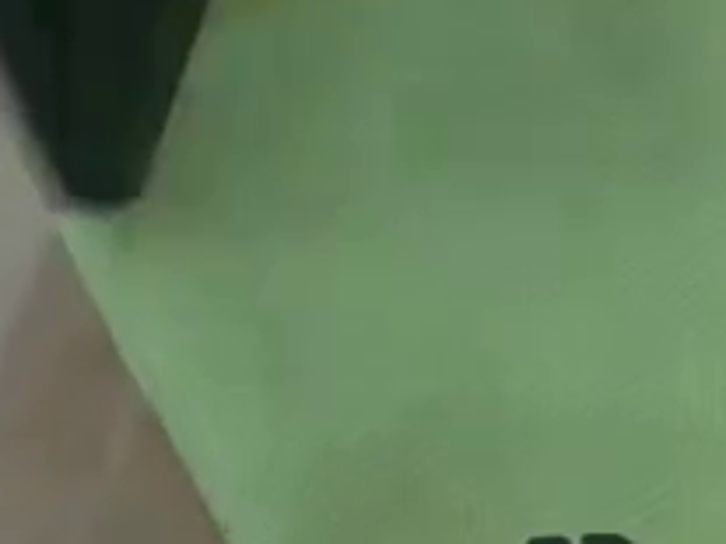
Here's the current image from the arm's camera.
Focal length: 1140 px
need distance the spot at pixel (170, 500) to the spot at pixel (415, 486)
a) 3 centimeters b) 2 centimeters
a

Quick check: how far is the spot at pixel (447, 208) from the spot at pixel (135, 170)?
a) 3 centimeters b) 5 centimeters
b

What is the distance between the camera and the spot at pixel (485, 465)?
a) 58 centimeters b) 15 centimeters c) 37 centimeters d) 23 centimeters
b

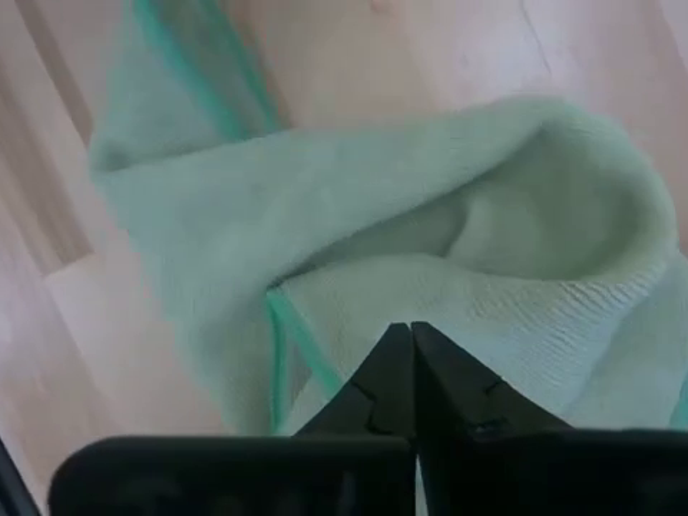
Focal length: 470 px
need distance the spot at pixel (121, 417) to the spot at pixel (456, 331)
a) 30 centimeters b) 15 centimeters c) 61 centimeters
b

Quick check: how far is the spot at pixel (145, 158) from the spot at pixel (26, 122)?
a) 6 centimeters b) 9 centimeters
a

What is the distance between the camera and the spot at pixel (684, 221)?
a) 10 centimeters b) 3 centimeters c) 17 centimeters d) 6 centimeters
c

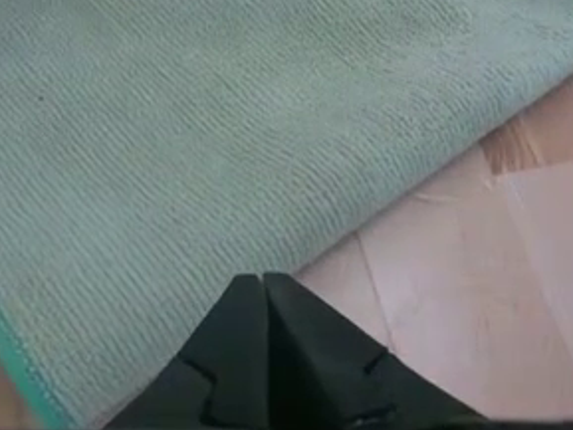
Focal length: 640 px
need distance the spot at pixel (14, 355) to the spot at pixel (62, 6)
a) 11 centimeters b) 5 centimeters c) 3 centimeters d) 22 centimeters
a

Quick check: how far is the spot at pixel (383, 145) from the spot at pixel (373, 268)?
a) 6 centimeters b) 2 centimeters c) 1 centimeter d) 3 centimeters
d

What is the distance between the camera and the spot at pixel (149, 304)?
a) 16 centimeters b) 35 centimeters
a

